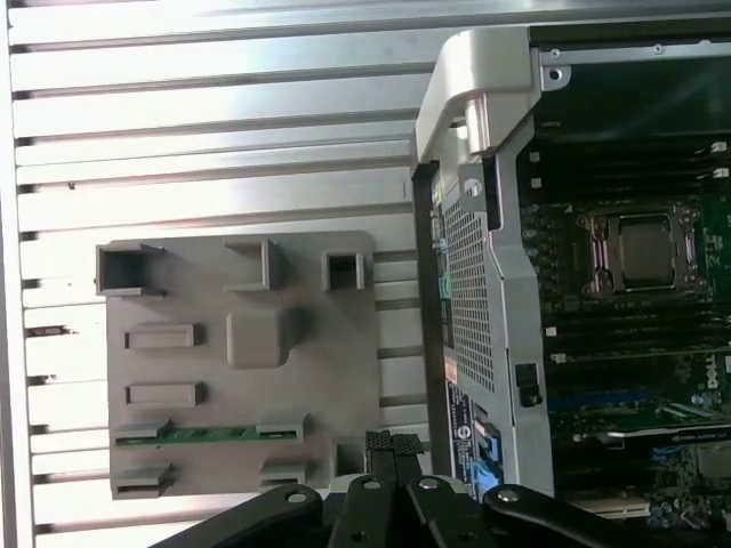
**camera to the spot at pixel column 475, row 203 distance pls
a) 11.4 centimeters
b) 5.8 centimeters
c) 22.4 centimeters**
c)

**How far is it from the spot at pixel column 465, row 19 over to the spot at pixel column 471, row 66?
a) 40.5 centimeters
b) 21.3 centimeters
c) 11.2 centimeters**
b)

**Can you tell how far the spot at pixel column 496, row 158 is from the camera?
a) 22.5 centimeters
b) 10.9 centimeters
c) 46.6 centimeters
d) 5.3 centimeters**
a)

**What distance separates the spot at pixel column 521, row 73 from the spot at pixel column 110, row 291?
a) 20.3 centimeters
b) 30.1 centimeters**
b)

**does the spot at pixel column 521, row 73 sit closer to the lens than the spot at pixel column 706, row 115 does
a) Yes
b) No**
a)

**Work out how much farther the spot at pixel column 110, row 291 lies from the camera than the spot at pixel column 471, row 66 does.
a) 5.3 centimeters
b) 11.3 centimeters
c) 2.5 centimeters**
b)

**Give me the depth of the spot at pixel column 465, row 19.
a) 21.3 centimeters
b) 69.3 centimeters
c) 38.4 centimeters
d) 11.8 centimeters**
c)

